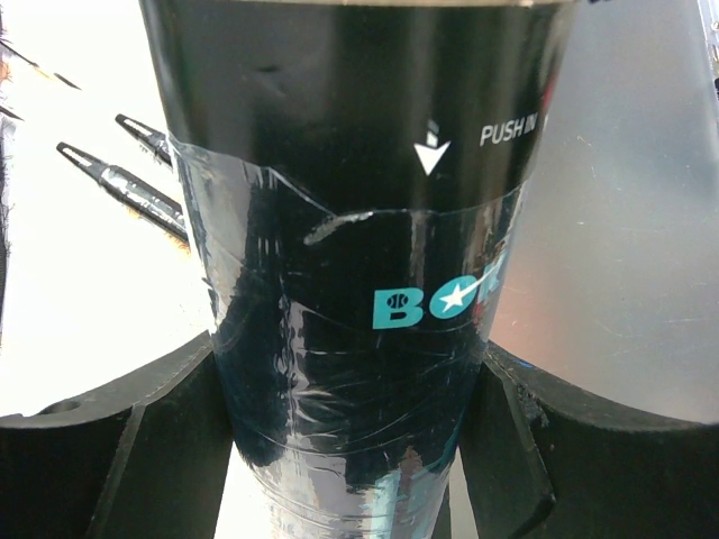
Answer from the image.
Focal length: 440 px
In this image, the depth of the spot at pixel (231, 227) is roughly 3 in.
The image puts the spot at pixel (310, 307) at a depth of 3 in.
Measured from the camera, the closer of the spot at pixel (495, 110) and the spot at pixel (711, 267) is the spot at pixel (495, 110).
